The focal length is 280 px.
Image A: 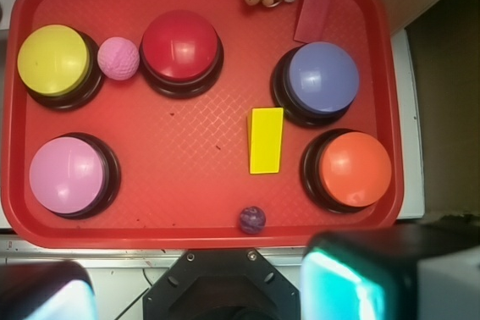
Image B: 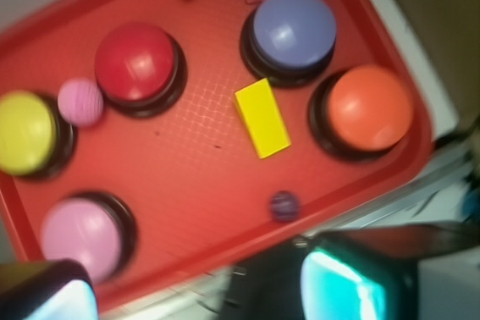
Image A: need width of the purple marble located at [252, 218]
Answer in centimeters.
2.5 centimeters.
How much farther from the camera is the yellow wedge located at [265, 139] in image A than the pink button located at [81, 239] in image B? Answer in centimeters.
4.2 centimeters.
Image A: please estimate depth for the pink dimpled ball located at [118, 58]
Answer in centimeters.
25.9 centimeters.
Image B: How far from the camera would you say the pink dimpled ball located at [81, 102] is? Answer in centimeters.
24.3 centimeters.
